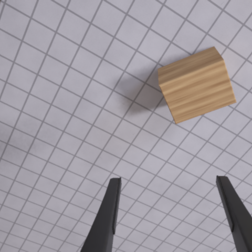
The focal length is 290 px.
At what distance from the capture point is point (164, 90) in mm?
275

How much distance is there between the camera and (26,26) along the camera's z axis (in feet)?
1.002

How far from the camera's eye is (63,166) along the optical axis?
1.285 ft

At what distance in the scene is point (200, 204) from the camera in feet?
1.346

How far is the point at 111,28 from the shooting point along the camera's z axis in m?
0.299

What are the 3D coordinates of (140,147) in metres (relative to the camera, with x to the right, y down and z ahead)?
(0.018, 0.027, 0.369)

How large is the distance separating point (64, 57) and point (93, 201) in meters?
0.207

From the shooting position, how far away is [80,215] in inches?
17.15

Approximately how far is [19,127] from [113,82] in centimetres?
13.0

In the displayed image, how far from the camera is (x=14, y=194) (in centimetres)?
42.2

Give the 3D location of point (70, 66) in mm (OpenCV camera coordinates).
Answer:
(-59, -64, 323)

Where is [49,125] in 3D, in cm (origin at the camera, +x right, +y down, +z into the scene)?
(-9.2, -0.1, 36.2)

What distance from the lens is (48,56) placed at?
12.57 inches

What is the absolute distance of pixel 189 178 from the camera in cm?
38.8
